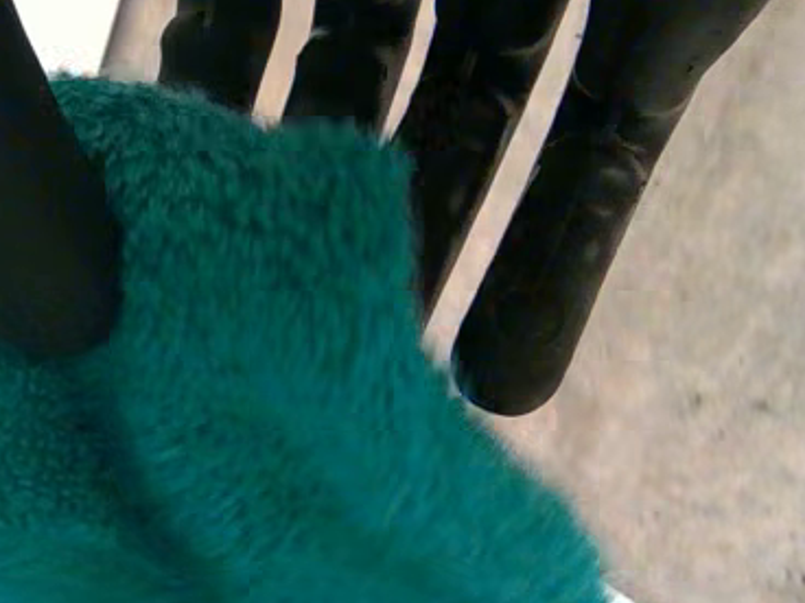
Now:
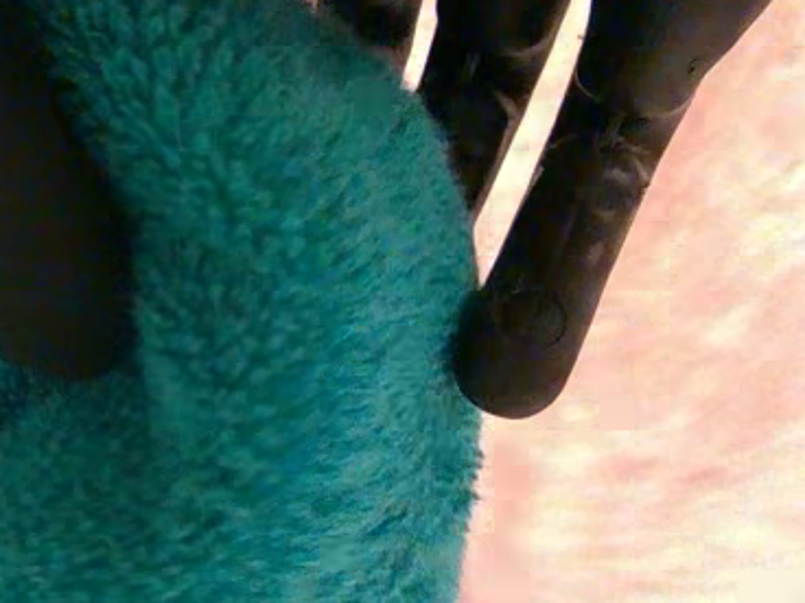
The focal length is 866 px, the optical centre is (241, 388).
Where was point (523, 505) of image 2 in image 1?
[588, 436]
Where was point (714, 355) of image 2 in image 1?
[771, 289]
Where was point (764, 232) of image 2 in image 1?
out of view
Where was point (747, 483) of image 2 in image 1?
[802, 409]
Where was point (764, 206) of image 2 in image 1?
out of view
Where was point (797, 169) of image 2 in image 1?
out of view
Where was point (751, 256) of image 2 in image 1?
out of view
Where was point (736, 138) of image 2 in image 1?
[795, 83]
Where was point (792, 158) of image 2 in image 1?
out of view
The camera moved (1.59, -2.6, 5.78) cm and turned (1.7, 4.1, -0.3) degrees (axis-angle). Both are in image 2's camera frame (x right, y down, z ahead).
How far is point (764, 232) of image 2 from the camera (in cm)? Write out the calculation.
Same point in image 1: out of view, so can't triangulate
Estimated depth ~ 51.5 cm
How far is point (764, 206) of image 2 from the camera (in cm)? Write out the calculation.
Same point in image 1: out of view, so can't triangulate
Estimated depth ~ 51.5 cm
